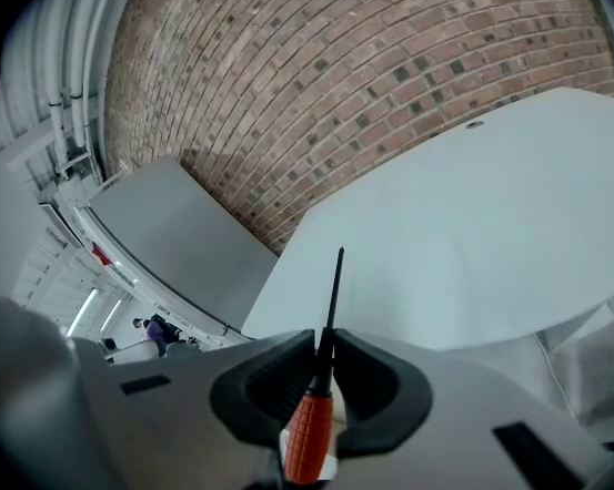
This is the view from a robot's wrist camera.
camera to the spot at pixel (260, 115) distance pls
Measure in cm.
Depth: 56.6 centimetres.
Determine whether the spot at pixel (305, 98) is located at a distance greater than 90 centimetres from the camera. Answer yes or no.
No.
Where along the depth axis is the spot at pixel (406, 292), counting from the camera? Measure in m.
About 0.193 metres from the camera.
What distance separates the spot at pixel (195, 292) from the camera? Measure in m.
Looks like 0.656 metres.
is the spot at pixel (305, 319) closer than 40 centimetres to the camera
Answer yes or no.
Yes.
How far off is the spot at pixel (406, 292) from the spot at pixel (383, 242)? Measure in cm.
That's roughly 12.0 centimetres.
